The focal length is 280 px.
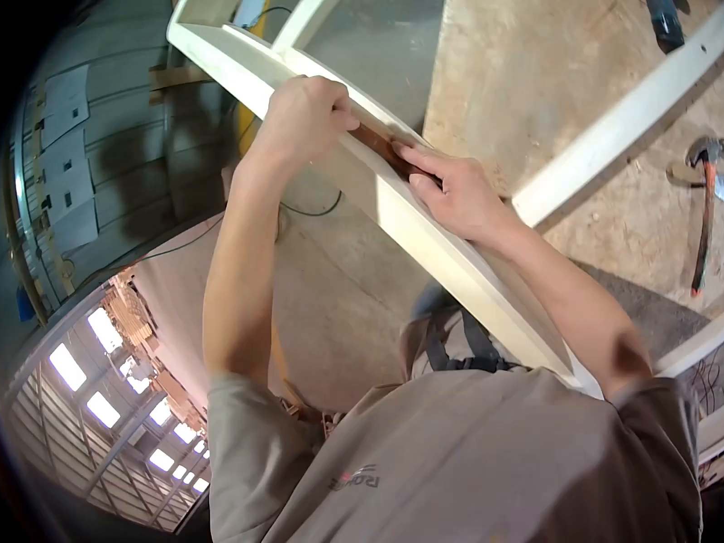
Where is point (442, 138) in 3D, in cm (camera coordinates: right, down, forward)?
(10.7, -18.8, 34.8)

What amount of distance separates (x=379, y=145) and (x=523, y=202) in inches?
7.59

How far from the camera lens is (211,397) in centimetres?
23.7

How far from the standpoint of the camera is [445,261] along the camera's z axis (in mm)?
287

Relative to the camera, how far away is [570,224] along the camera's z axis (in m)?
0.311

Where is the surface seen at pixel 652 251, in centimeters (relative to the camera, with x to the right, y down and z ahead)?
(43.7, -3.6, 24.8)

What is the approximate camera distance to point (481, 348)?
37.0 centimetres

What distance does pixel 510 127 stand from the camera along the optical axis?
0.975ft

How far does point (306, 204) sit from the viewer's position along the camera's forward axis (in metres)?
1.602

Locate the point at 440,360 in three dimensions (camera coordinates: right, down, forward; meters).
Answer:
(0.118, 0.137, 0.401)

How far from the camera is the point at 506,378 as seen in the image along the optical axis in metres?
0.257

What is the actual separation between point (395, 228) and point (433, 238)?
0.042 meters

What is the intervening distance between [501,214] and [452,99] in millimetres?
195

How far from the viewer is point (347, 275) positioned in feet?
5.868

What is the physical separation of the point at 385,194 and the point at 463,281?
0.409 feet

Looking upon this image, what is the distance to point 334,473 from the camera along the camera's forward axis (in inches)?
8.58
